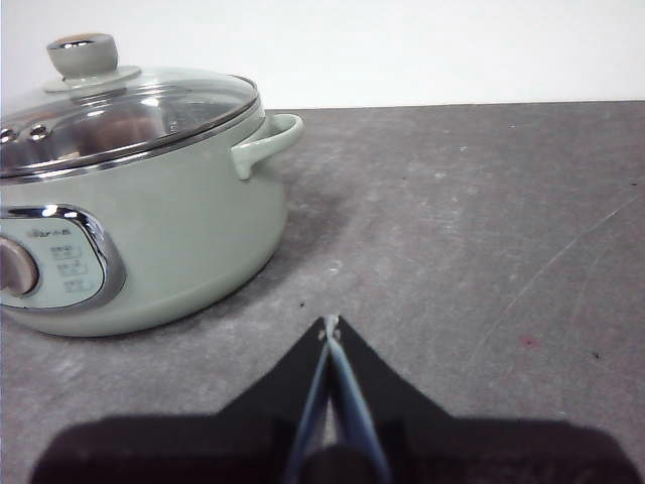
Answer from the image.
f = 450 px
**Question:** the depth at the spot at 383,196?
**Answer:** 49.2 cm

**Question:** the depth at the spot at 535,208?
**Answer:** 43.0 cm

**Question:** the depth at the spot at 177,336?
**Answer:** 33.3 cm

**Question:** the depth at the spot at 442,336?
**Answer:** 30.2 cm

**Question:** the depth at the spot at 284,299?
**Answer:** 35.6 cm

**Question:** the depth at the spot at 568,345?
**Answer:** 28.4 cm

